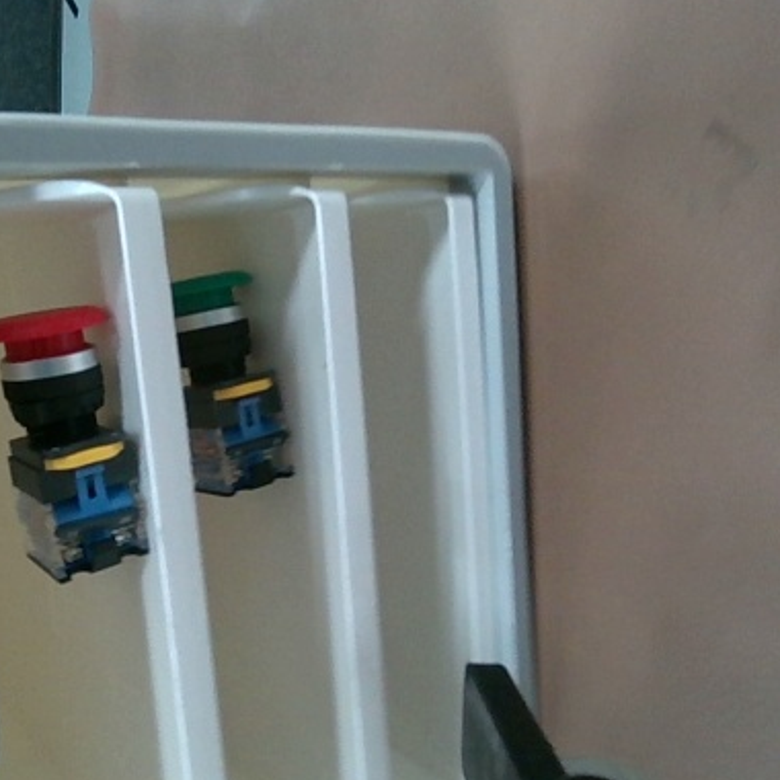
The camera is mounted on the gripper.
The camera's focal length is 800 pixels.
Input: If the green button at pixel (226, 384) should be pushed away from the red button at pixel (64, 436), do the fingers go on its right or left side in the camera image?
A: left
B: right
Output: A
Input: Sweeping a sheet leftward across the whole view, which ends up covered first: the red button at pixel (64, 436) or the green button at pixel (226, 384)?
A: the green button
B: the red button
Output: A
